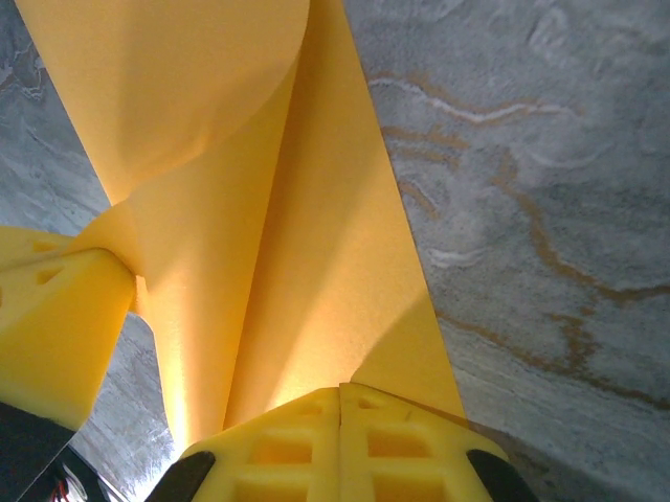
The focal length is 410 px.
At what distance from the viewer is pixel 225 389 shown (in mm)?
119

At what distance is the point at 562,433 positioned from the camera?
0.064 meters

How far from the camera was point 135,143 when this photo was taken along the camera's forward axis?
0.358ft

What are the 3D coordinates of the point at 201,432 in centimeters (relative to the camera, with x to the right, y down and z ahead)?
(-4.3, 5.7, 12.8)

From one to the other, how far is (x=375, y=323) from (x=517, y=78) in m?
0.048

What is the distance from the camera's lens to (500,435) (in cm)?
7.1

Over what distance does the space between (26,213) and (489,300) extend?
8.51 inches

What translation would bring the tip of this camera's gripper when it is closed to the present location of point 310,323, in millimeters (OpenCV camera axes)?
(-7, -19, -3)

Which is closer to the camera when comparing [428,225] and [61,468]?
[428,225]

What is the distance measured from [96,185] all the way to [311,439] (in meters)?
0.114

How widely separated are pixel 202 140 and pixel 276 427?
62 mm

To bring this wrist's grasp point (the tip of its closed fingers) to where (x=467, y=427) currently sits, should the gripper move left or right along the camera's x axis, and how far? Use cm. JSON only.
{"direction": "right", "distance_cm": 2.3}

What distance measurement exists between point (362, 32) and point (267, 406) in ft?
0.312

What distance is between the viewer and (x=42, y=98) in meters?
0.137

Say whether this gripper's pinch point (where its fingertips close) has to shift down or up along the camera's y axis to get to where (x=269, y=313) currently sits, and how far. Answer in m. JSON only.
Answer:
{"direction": "up", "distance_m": 0.021}

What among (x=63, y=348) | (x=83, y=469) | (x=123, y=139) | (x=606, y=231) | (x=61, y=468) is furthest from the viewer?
(x=61, y=468)

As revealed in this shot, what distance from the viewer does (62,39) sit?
0.113m

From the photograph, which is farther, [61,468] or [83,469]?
[61,468]

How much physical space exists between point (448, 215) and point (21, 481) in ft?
0.371

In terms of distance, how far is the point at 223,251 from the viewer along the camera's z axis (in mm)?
92

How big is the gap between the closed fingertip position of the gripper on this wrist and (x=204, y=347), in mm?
40

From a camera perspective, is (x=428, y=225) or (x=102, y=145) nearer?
(x=428, y=225)

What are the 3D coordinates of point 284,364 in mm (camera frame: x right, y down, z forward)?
(-13, 28, 102)

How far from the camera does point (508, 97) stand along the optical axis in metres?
0.052

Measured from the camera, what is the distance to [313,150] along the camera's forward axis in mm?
73

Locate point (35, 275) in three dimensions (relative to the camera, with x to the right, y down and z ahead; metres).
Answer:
(-0.068, 0.005, 0.092)

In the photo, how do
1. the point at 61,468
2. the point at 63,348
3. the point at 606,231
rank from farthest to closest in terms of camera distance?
the point at 61,468, the point at 63,348, the point at 606,231
